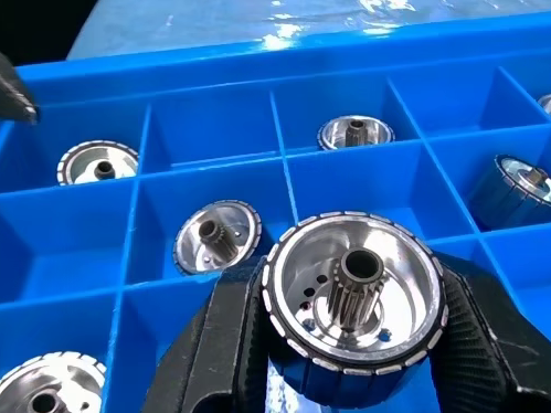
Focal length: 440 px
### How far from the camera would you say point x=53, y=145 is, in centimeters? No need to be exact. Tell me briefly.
Point x=53, y=145 has a depth from the camera of 20 centimeters.

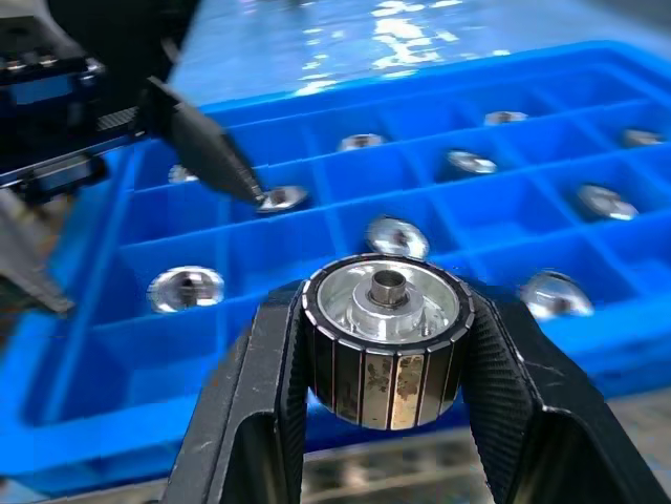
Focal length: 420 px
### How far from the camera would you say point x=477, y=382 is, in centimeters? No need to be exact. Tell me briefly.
Point x=477, y=382 has a depth from the camera of 8 centimeters.

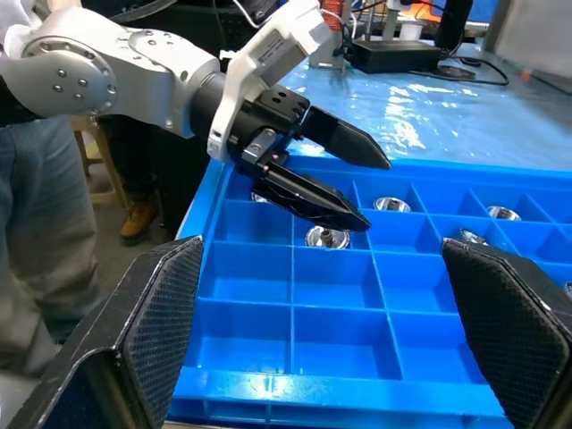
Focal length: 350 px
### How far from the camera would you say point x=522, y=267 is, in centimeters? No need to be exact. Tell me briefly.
Point x=522, y=267 has a depth from the camera of 8 centimeters.

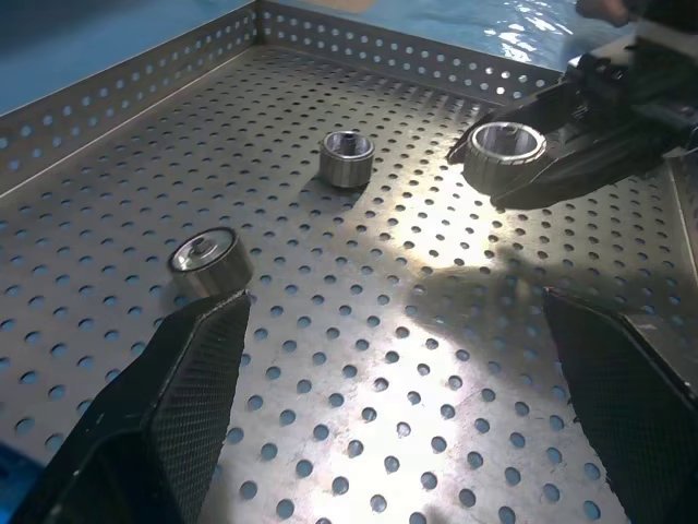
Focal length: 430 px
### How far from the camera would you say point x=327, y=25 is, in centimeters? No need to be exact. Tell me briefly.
Point x=327, y=25 has a depth from the camera of 42 centimeters.

